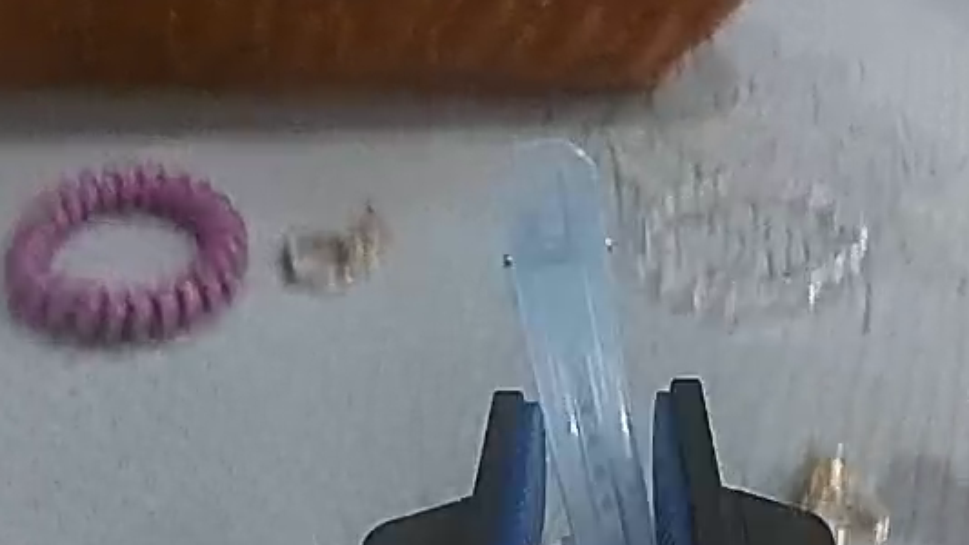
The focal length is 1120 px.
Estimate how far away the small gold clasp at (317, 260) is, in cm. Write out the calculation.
True size ≈ 2.7 cm
Opposite edges: (278, 275), (385, 237)
Size in the image = √((385 − 278)² + (275 − 237)²) = 114 px
Distance = focal length × true size / size in the image = 1120 × 2.7 / 114 = 26.5 cm
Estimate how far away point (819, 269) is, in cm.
28.1
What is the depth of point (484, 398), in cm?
22.4
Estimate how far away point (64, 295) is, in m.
0.209
